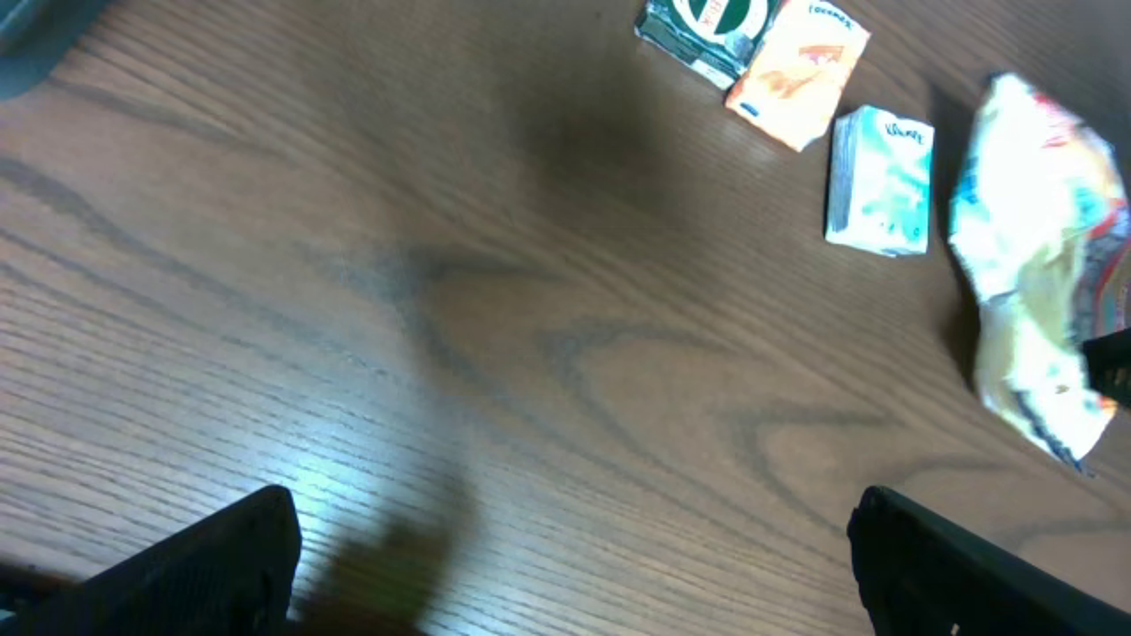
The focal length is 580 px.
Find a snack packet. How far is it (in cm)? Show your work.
Pixel: (787, 90)
Edge pixels: (762, 46), (841, 93)
Apparent size = √((841 - 762)² + (93 - 46)²) = 92 px
Real size ≈ 5.1 cm
Depth = focal length · real size / apparent size = 580 · 5.1 / 92 = 32.2 cm
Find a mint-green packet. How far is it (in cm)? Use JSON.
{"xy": [709, 32], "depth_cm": 29.0}
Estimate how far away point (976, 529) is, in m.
0.346
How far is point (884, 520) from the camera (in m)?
0.085
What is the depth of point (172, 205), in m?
0.246
